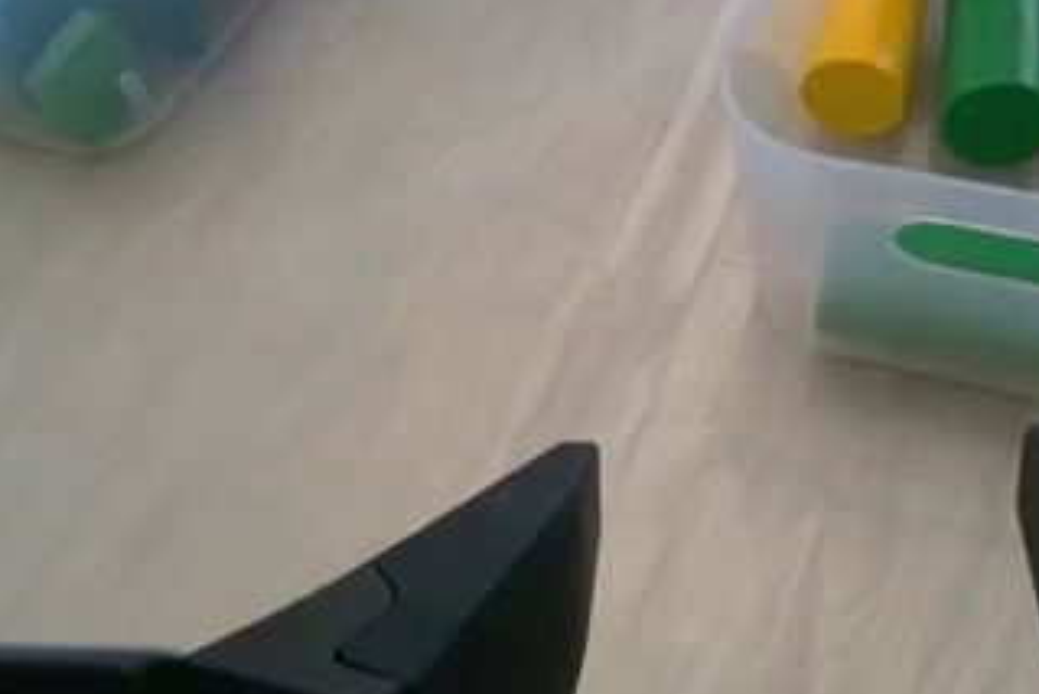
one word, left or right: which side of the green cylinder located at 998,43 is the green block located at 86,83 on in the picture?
left
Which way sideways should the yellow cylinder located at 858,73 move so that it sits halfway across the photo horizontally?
left
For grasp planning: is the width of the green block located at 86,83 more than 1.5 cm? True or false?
True
